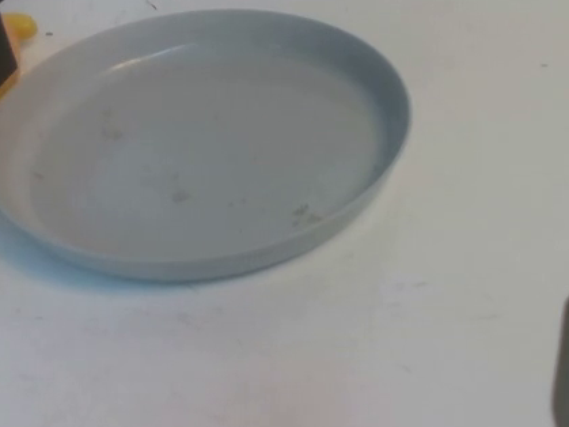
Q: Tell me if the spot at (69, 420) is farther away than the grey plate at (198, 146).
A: Nope
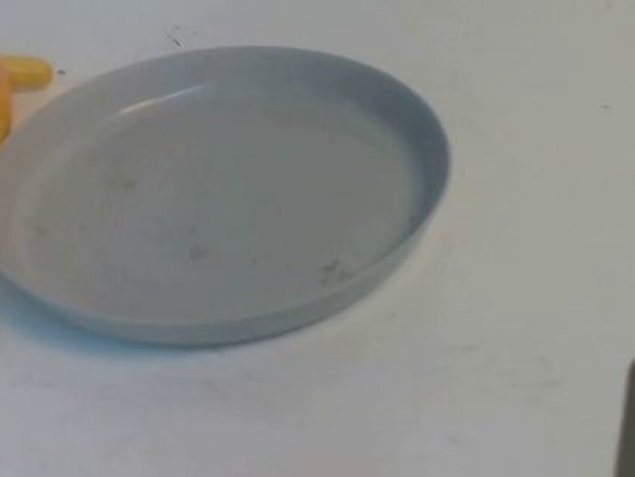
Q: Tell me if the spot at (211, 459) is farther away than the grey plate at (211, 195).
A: Nope
